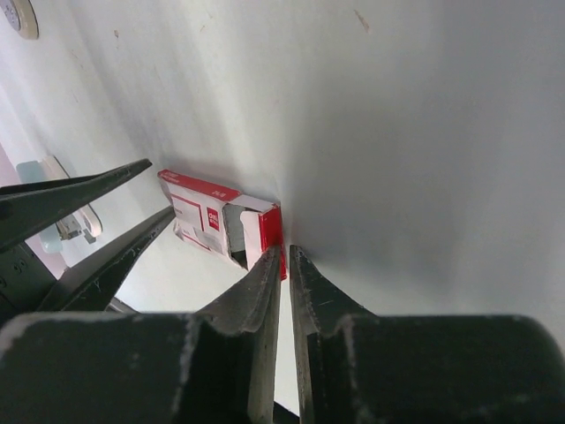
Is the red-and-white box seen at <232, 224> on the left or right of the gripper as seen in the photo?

Left.

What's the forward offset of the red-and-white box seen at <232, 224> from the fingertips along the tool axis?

1.9 centimetres more.

